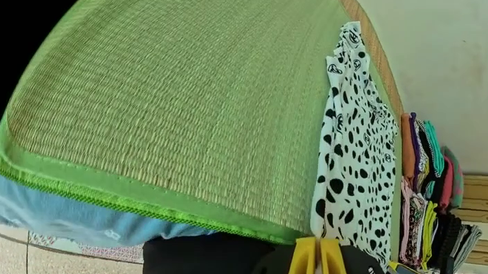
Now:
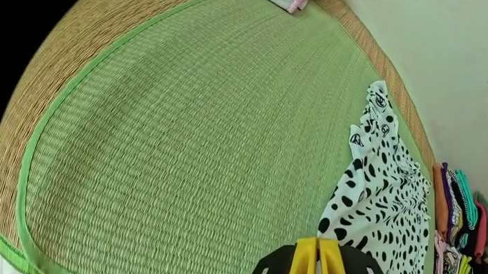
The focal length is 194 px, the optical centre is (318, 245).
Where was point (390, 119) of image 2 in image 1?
[362, 54]
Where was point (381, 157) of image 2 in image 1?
[353, 88]
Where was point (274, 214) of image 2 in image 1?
[242, 105]
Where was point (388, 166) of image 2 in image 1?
[359, 98]
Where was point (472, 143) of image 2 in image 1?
[442, 96]
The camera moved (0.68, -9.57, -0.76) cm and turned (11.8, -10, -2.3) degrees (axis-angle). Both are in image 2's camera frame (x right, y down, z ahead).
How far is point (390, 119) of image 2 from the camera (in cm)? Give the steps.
Same point in image 1: (362, 54)
Lens distortion: too large to triangulate
Depth by eye ≈ 52.5 cm
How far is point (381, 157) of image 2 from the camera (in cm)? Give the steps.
Same point in image 1: (353, 88)
Lens distortion: too large to triangulate
Depth by eye ≈ 50.1 cm
